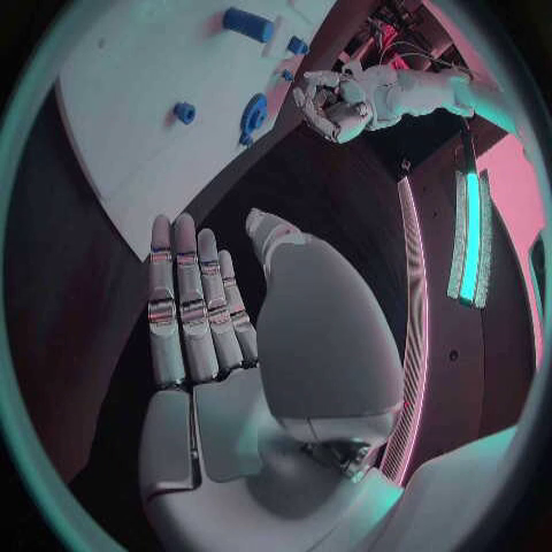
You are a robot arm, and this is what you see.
more distant: the spot at pixel (213, 197) or the spot at pixel (244, 136)	the spot at pixel (213, 197)
the spot at pixel (213, 125) distance from viewpoint	151mm
distance from camera to the spot at pixel (200, 207)	277mm
depth of the spot at pixel (222, 116)	154mm
depth of the spot at pixel (153, 131)	81mm
depth of the spot at pixel (209, 136)	159mm
